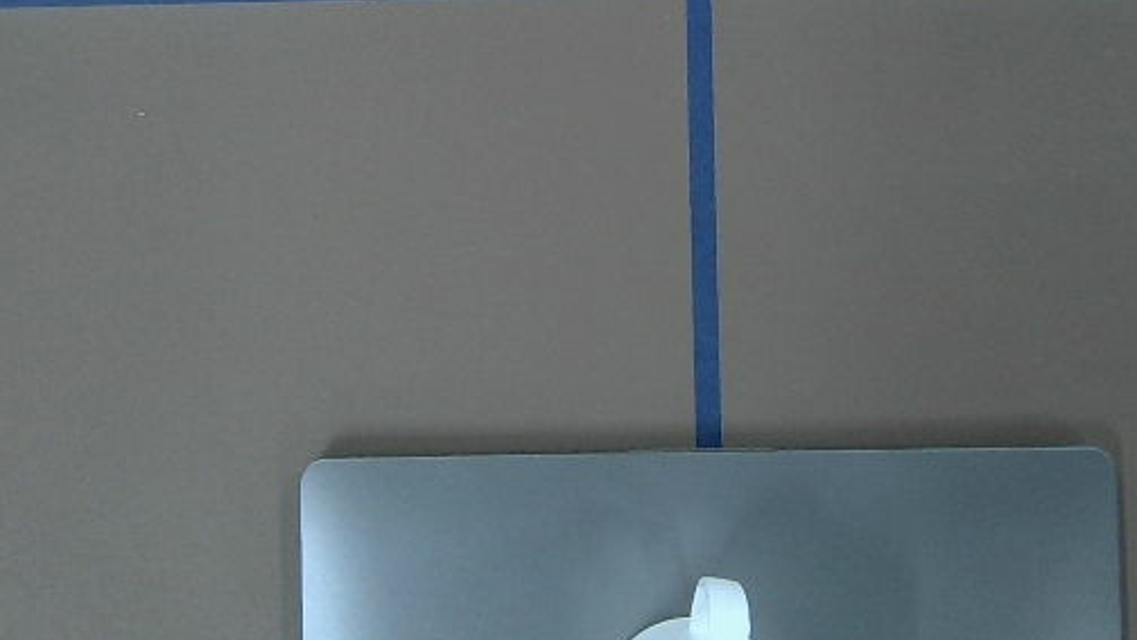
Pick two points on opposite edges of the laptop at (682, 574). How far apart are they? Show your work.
Physical span ≈ 31.0 cm
Endpoints: (299, 574), (1122, 574)
Apparent span = 1122 − 299 = 823 px
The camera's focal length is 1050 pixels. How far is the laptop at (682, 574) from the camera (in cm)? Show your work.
Depth = focal length × physical span ÷ apparent span = 1050 × 31.0 ÷ 823 = 39.6 cm
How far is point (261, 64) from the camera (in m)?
0.422
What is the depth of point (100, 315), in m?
0.421
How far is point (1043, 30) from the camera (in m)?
0.408
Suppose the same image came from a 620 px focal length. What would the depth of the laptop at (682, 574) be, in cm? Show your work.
Depth = focal length × physical span ÷ apparent span = 620 × 31.0 ÷ 823 = 23.4 cm
